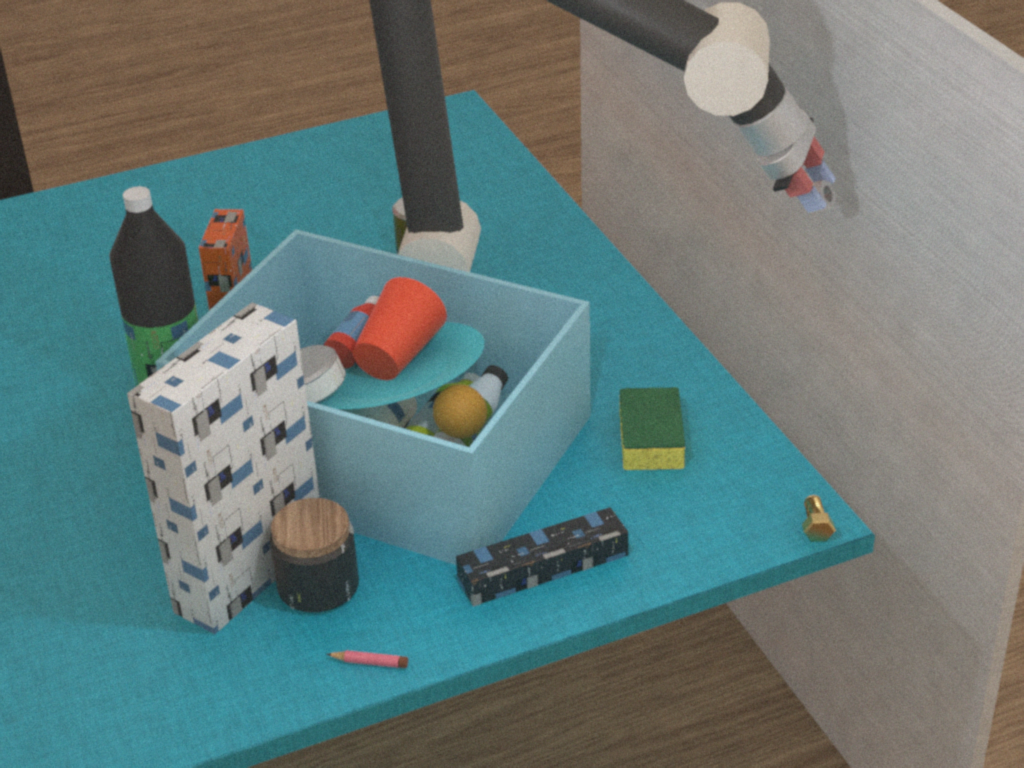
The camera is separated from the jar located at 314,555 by 1.82 metres.
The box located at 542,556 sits 1.88 metres from the camera.
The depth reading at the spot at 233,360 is 1.73 metres.
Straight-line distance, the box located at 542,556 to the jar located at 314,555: 0.25 metres.
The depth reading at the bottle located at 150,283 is 2.00 metres.
